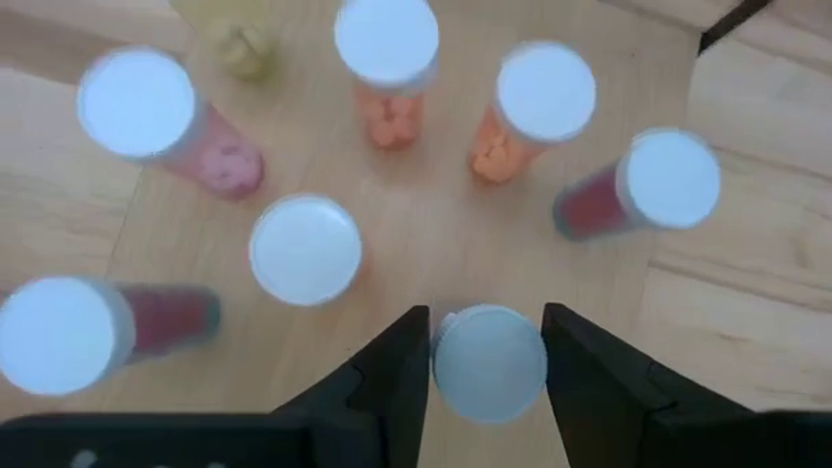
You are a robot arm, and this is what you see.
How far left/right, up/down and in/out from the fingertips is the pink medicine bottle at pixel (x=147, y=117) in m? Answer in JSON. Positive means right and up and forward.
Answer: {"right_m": -0.082, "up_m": 0.049, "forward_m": 0.015}
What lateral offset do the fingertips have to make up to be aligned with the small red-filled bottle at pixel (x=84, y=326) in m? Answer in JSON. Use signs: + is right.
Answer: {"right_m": -0.097}
